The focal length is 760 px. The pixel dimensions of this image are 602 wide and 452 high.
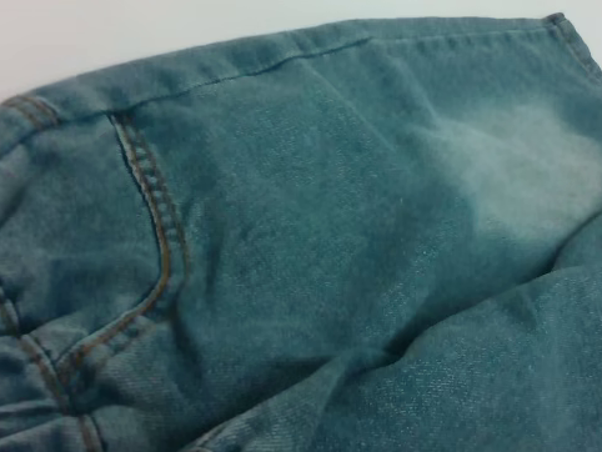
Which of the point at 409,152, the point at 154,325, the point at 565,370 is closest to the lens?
the point at 154,325

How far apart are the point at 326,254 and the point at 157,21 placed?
124 millimetres

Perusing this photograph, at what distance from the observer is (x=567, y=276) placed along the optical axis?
306 millimetres

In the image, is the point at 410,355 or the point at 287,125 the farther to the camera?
the point at 287,125

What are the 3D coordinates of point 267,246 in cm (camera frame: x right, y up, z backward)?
(-1.2, -0.8, -27.8)

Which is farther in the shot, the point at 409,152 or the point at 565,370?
the point at 409,152

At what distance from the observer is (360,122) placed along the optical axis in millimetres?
350

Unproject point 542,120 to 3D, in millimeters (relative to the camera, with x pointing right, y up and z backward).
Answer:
(139, 61, -441)

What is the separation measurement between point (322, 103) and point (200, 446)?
18.5 cm

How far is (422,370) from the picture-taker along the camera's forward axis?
256mm

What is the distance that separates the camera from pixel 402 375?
252 mm

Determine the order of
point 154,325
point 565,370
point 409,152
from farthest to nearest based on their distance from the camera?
point 409,152 → point 565,370 → point 154,325

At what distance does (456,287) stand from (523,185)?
0.10 metres

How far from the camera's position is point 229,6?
357mm

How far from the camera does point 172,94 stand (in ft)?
0.98

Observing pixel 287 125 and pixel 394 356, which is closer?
pixel 394 356

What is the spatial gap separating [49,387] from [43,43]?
14.1 cm

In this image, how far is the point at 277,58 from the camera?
1.135ft

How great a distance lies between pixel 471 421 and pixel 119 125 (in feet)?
0.53

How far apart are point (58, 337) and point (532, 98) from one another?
333mm

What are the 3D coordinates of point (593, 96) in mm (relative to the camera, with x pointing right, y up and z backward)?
(189, 83, -495)

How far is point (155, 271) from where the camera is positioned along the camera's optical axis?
0.806ft

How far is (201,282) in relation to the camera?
253 mm
